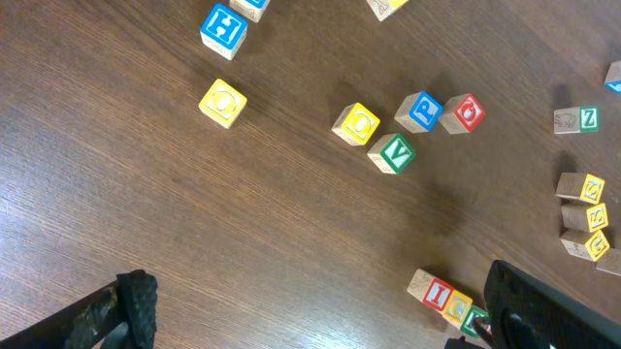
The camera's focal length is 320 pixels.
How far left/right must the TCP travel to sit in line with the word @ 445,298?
right 146mm

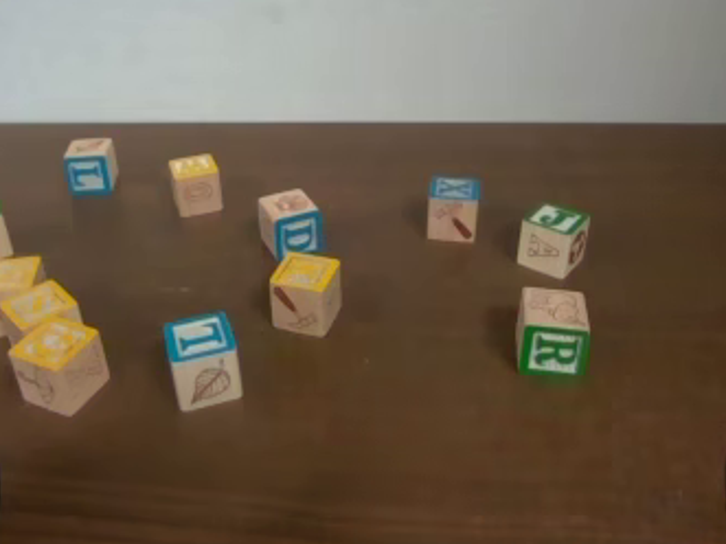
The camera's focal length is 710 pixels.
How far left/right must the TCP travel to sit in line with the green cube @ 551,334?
right 106mm

